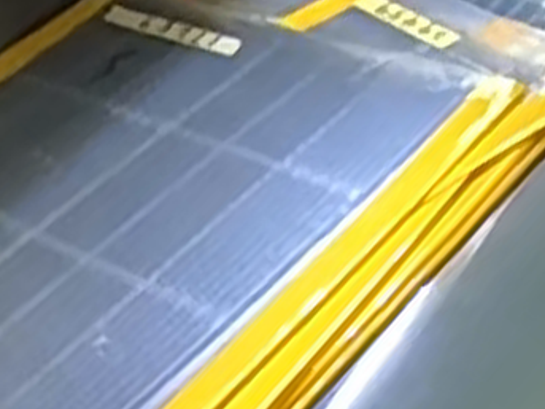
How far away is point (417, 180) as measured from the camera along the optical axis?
2.545 feet

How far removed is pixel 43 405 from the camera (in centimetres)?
67.9

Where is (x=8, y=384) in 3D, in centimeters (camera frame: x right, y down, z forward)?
(-14.5, 9.9, 69.6)

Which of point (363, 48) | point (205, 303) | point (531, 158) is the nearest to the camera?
point (205, 303)

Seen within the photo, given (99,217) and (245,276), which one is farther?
(99,217)

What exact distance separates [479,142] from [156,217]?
0.697ft

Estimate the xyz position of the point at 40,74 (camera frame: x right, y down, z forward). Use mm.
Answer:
(-177, -100, 971)

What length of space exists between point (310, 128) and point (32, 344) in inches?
9.79

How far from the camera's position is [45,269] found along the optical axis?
77.5 centimetres

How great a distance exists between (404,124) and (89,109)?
238 millimetres

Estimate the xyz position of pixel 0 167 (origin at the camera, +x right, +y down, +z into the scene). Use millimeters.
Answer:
(-187, -25, 875)

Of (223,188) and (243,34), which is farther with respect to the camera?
(243,34)

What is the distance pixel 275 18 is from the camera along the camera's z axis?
98.0 cm

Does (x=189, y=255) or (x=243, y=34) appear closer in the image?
(x=189, y=255)

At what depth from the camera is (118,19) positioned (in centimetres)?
100.1

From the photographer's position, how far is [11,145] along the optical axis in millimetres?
896

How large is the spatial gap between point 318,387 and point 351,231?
0.100 meters

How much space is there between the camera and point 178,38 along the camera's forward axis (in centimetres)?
96.7

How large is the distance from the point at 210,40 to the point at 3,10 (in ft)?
3.308

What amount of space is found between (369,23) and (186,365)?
370 millimetres

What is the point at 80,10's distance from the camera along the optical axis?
1.033 meters

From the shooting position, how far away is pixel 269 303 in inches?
28.31

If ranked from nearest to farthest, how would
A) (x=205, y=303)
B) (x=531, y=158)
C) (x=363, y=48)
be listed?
1. (x=205, y=303)
2. (x=531, y=158)
3. (x=363, y=48)
